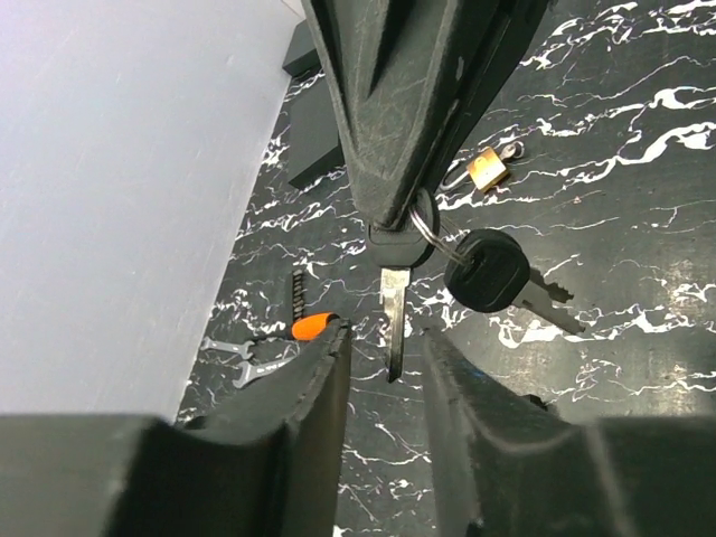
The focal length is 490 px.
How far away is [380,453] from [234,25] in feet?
2.306

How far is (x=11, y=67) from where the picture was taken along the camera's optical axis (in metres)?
0.584

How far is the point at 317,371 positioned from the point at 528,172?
378 mm

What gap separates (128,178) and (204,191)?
0.109 m

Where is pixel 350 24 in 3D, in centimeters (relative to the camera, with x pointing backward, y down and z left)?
(-12.9, -6.5, 0.2)

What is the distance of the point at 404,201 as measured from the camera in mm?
129

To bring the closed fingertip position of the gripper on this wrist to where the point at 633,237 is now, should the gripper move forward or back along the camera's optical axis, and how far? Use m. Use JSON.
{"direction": "forward", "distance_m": 0.188}

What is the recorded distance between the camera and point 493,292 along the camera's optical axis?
13.7 cm

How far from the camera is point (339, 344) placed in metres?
0.122

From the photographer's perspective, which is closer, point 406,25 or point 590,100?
point 406,25

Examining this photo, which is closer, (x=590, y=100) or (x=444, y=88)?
(x=444, y=88)

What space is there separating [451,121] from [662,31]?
375 mm

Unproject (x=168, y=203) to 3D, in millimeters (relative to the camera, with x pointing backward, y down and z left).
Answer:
(-708, -93, 268)

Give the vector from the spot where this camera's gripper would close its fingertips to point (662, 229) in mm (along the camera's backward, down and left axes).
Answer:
(-175, -46, -206)

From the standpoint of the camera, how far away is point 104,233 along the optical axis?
648 mm

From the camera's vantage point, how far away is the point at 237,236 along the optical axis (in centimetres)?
77.2

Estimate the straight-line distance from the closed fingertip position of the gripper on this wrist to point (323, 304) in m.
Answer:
0.409

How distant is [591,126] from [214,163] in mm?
556

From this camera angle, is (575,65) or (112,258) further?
(112,258)

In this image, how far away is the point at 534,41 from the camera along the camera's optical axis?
482 millimetres

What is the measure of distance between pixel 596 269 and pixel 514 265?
0.832 ft

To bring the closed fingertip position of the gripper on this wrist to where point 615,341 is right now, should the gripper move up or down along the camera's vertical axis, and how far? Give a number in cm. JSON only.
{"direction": "down", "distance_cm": 3.1}

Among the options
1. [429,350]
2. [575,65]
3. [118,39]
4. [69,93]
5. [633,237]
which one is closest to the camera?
[429,350]

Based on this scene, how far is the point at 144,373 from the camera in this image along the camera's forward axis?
67.4 centimetres

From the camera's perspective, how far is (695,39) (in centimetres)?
36.0

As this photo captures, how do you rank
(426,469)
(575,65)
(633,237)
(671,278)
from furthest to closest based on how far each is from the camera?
(575,65) → (426,469) → (633,237) → (671,278)

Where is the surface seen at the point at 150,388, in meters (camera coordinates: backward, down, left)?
(-0.677, 0.164, 0.282)
